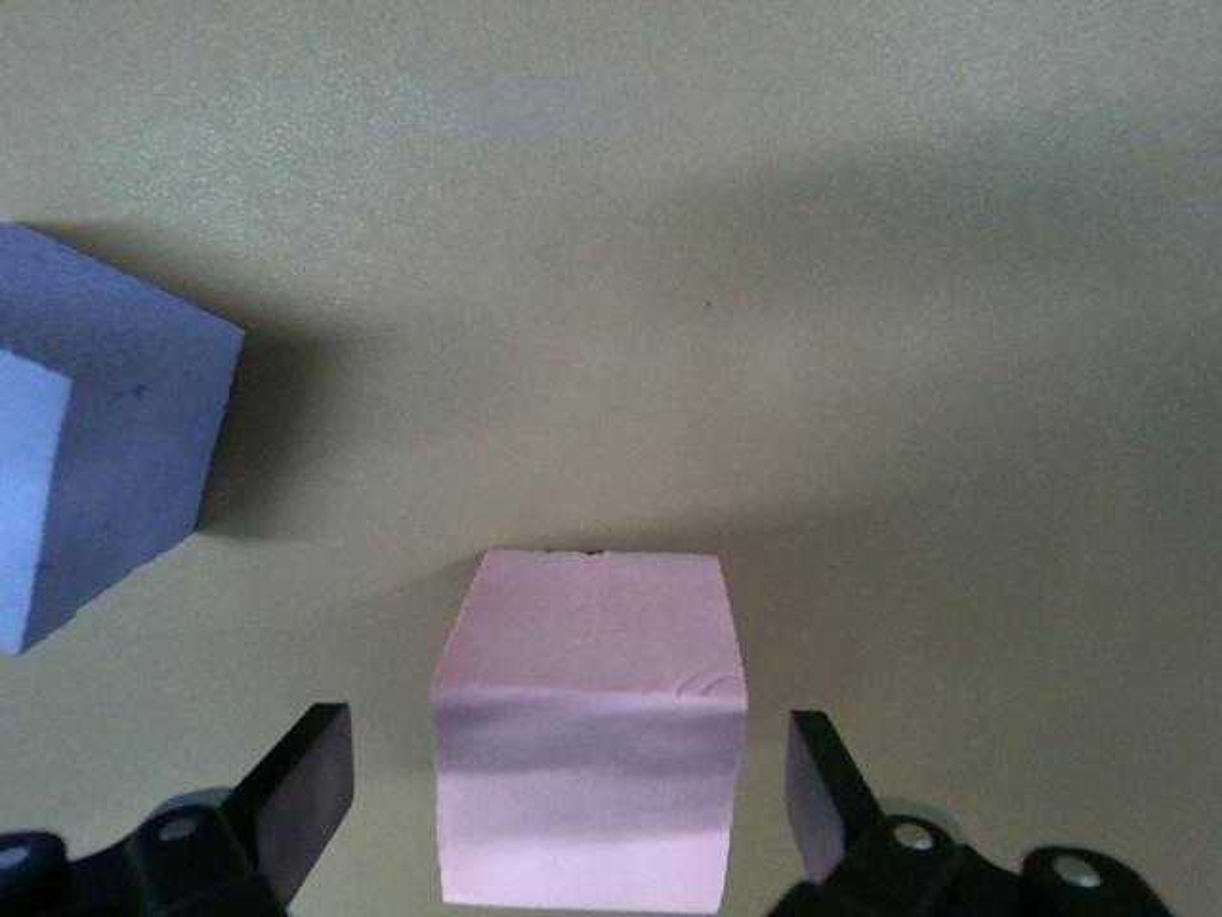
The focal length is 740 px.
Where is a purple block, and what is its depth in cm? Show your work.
Position in the image: (592, 688)
Edges: (435, 728), (744, 735)
Size in the image = √((744 − 435)² + (735 − 728)²) = 309 px
Physical size ≈ 5.7 cm
Depth = focal length × physical size / size in the image = 740 × 5.7 / 309 = 13.7 cm
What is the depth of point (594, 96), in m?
0.16
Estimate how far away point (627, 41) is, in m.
0.16
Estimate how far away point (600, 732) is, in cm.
13.7
